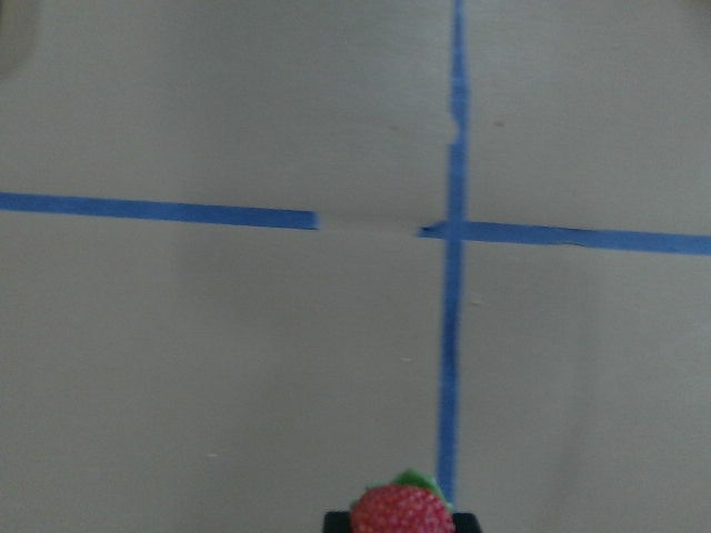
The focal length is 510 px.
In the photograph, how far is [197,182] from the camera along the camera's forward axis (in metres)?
0.28

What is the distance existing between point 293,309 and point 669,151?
211 millimetres

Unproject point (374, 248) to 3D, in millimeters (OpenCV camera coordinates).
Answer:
(9, -9, 269)

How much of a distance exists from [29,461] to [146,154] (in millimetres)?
174

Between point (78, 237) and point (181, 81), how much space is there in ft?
0.33

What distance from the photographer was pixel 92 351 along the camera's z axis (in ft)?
0.89

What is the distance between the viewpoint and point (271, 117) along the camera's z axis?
0.28 m

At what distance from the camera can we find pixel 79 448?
0.885ft

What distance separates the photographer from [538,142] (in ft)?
0.88

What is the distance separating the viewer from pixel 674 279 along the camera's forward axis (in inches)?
10.25

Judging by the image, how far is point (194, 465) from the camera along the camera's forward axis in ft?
0.87

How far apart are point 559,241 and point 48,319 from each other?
273 millimetres

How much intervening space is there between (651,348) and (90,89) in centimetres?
32.7

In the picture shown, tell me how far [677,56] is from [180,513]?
351mm

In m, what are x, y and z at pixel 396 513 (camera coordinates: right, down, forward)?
(0.011, 0.067, 0.138)

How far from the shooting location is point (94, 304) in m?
0.27

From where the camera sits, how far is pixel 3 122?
0.927 feet

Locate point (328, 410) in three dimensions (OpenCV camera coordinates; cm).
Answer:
(-1.5, 7.5, 26.5)
